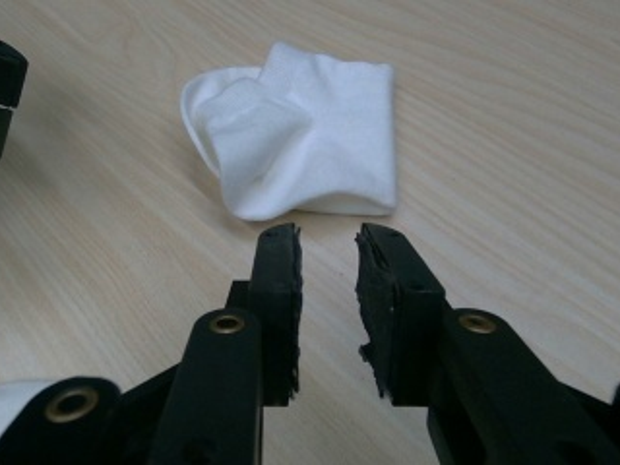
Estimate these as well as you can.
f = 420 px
1. How far off is the folded sock near (299,132) from whoever took this picture? Roughly is fine.
Roughly 177 millimetres from the viewpoint.
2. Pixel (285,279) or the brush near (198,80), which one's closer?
I can't answer that: there isn't a brush in the photo.
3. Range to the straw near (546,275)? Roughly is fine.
No straw in view, so I can't say.
